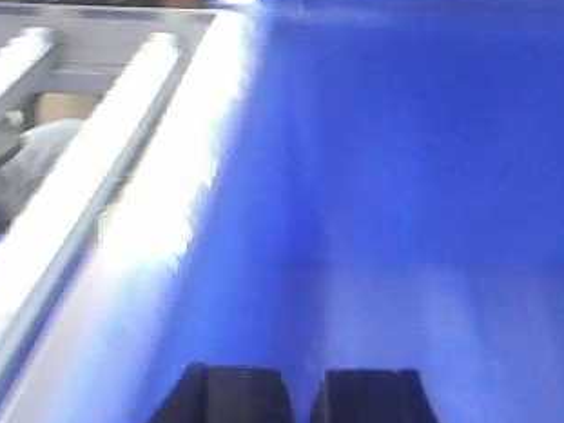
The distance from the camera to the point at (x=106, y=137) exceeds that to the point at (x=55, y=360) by 35.1 centimetres.
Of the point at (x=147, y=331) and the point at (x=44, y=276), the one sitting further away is the point at (x=44, y=276).
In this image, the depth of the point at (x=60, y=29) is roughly 101.2 centimetres.
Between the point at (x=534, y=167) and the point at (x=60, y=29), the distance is 63.6 centimetres.
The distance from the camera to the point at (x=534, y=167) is 55.3 centimetres.
